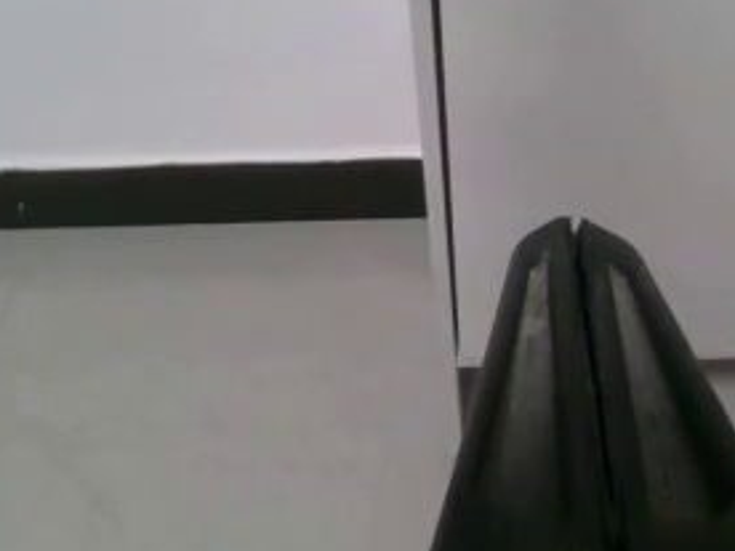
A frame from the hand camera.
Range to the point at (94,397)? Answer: Approx. 581 millimetres.
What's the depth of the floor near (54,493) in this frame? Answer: Approx. 547 millimetres.
